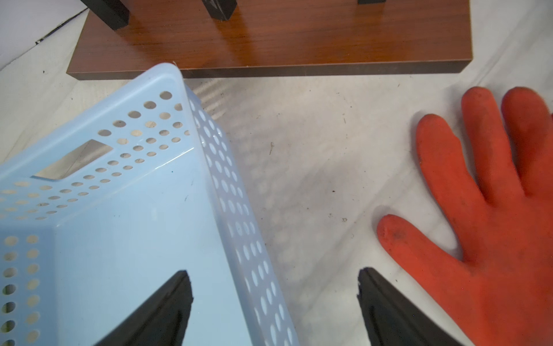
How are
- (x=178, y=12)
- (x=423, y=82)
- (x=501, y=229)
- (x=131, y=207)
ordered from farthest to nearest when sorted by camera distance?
(x=178, y=12) > (x=131, y=207) > (x=423, y=82) > (x=501, y=229)

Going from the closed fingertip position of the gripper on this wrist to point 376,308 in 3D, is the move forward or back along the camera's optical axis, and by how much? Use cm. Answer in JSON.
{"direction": "back", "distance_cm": 2.1}

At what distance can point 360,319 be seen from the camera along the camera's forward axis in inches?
5.81

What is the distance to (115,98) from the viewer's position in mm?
146

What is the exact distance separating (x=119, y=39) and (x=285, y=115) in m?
0.26

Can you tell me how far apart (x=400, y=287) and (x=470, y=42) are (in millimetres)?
193

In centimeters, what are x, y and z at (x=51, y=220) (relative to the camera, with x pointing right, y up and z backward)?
(-26.4, -5.7, -23.0)

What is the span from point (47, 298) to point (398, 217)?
14.34 inches

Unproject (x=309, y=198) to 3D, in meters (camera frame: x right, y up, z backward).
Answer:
(0.033, -0.024, -0.175)

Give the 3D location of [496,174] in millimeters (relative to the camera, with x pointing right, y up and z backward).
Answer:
(156, -3, -134)

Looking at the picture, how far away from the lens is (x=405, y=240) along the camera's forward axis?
0.457 ft

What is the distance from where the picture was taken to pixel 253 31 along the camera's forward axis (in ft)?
0.70

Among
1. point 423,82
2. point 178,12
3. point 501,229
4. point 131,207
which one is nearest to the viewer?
point 501,229

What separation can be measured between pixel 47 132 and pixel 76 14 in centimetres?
20.0

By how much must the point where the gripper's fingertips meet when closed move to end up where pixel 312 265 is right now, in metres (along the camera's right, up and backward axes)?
(0.032, -0.025, -0.068)

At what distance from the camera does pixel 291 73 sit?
204 mm

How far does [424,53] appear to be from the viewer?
6.59 inches

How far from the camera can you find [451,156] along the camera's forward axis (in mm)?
144

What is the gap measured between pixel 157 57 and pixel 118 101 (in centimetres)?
13.0

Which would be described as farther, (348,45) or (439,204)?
(348,45)

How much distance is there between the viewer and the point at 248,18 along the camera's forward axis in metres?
0.22

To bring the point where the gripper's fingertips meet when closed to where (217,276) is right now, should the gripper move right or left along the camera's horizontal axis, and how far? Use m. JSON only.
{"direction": "left", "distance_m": 0.052}

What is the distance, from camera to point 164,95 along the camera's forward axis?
0.636 ft

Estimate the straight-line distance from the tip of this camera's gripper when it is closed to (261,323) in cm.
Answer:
2.5

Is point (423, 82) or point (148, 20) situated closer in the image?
point (423, 82)

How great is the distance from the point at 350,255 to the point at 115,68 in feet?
1.13
